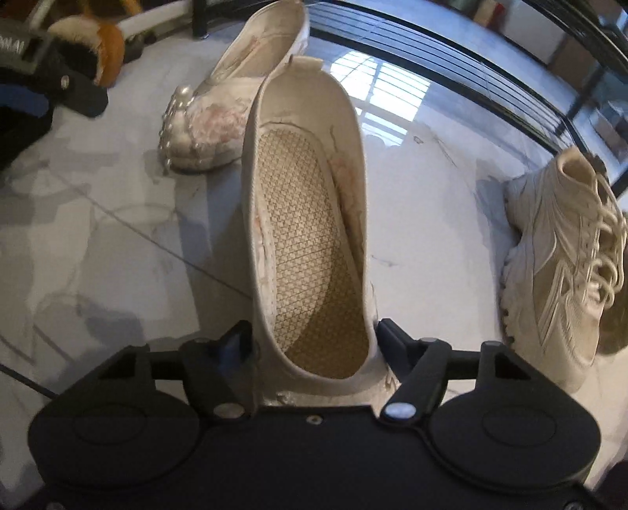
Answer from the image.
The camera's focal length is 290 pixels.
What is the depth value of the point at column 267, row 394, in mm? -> roughly 116 millimeters
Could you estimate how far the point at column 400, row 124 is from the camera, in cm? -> roughly 32.9 centimeters
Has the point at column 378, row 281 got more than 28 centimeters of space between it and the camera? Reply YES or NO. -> NO
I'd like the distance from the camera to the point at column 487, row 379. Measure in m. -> roughly 0.064 meters
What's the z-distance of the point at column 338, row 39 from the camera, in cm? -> roughly 34.5 centimeters
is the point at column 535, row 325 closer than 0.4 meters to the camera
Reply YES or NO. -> YES
